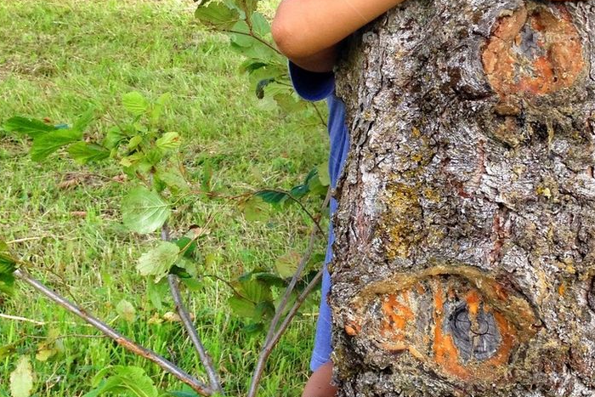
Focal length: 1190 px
How wide does the bare branch at pixel column 115, row 333 measure? ~0.8 cm.
camera to the bare branch at pixel column 115, row 333 distance pls ~103.8 cm.
